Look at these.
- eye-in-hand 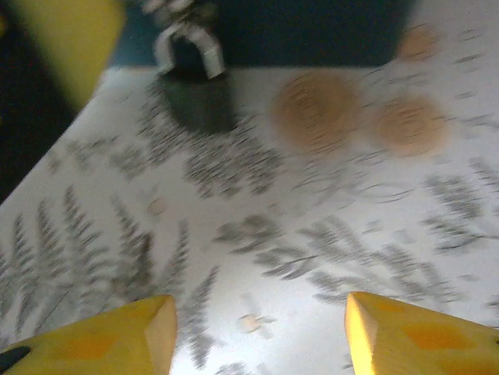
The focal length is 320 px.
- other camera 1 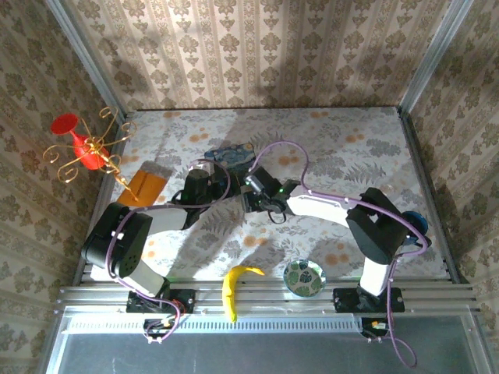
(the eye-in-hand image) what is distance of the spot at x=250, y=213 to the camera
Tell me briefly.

Maybe 156 mm.

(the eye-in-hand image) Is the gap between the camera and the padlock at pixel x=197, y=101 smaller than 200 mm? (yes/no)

yes

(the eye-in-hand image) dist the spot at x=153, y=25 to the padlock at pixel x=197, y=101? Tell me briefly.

About 34 mm.

